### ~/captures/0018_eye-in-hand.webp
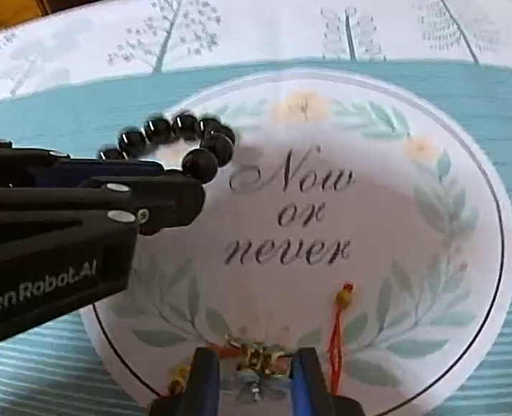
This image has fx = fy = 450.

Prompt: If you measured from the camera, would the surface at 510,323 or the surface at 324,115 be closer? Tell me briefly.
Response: Should be the surface at 510,323.

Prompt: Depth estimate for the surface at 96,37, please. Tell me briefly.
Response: About 33.3 cm from the camera.

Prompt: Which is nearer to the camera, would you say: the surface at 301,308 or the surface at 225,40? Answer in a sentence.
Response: That would be the surface at 301,308.

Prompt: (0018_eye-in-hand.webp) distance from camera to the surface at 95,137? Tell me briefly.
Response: Maybe 25.1 cm.

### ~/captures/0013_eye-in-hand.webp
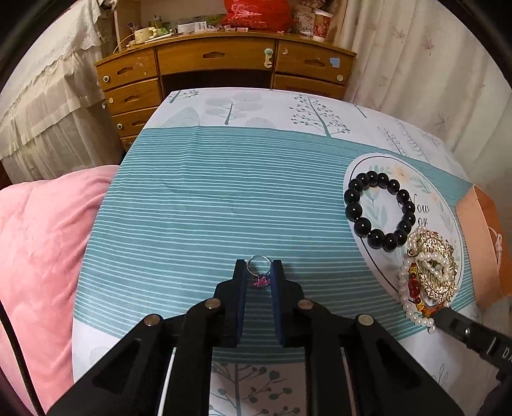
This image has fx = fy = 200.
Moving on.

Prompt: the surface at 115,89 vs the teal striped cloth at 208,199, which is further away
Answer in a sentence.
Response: The surface at 115,89 lies farther out.

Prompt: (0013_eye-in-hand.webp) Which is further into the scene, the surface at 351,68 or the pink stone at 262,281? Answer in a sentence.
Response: My answer is the surface at 351,68.

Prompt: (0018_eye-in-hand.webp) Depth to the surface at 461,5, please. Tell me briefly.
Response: 29.5 cm.

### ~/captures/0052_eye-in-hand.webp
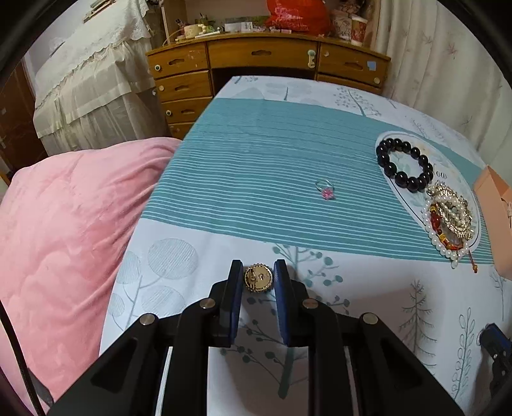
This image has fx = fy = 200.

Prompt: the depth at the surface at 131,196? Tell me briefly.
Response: 35.1 cm from the camera.

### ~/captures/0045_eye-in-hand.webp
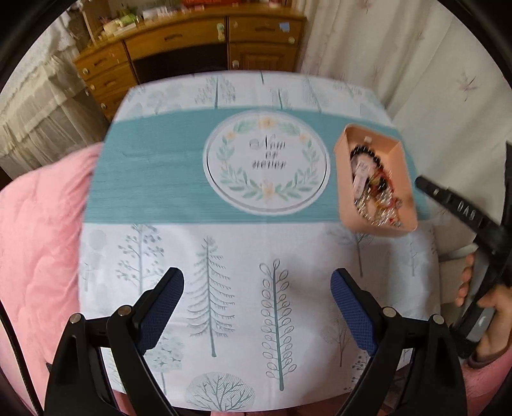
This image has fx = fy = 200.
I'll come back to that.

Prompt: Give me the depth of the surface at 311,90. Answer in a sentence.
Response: The depth is 37.0 cm.

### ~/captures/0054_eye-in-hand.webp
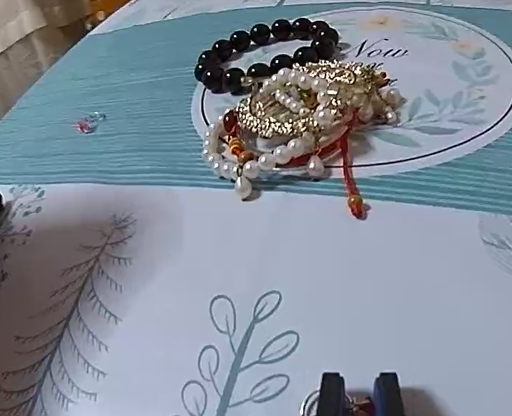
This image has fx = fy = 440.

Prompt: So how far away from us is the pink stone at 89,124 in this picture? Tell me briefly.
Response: 29.5 cm.

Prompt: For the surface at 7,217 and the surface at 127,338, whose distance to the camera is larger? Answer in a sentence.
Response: It would be the surface at 7,217.

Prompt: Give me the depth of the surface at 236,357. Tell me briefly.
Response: Close to 14.3 cm.

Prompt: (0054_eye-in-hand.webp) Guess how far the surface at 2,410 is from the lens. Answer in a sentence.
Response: It's 15.4 cm away.

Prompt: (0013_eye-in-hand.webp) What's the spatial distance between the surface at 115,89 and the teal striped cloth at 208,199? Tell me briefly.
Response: roughly 98.0 cm

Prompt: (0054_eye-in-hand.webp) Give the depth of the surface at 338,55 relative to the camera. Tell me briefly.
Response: Approximately 27.2 cm.

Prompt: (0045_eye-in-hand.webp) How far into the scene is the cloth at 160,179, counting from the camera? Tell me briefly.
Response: Estimated at 28.1 cm.

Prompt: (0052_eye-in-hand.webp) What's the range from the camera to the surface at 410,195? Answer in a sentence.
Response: It's 16.0 cm away.

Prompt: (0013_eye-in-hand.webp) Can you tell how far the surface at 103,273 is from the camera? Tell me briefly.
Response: Estimated at 11.7 cm.

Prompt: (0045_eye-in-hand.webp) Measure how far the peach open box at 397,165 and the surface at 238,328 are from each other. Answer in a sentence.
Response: It comes to 37.7 cm.

